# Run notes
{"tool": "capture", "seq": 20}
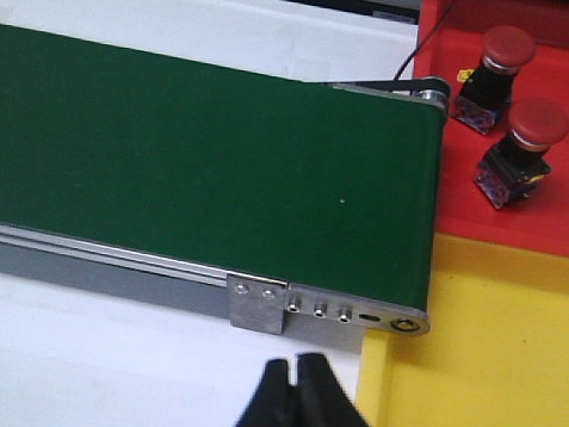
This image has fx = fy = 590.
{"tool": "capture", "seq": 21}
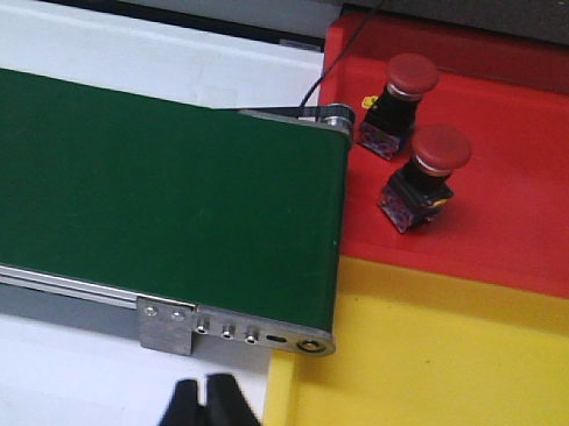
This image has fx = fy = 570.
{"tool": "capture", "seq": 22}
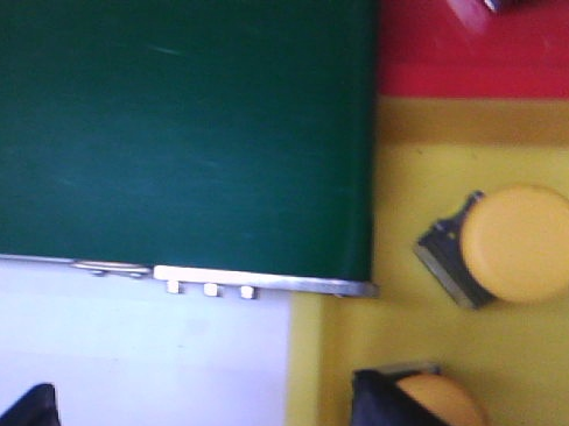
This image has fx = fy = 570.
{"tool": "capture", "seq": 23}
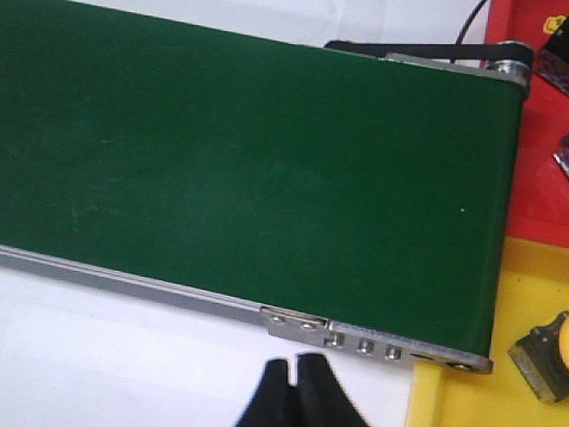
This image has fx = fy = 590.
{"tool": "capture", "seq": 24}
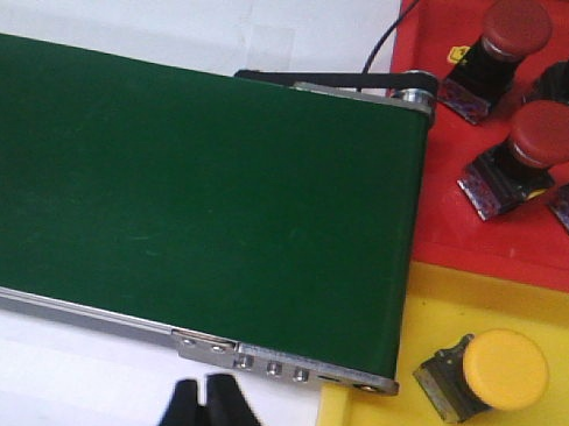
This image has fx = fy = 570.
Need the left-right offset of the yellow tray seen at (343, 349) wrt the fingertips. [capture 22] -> The side-to-side move that centers the gripper on the yellow tray seen at (343, 349) is 2.5 inches right.
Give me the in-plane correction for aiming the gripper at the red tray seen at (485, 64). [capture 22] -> Lining the jaws up with the red tray seen at (485, 64) requires a translation of 4.4 inches right and 2.6 inches up.
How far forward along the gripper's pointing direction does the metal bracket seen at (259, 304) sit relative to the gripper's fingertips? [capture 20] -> Moving straight along its axis, the tool tip reaches the level of the metal bracket seen at (259, 304) after 8.2 inches.
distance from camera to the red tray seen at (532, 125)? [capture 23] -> Seen from the camera, the red tray seen at (532, 125) lies at a depth of 15.2 inches.
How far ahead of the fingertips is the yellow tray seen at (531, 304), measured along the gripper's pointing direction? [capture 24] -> The yellow tray seen at (531, 304) lies ahead of the gripper tips, along the gripper axis, by 8.4 inches.
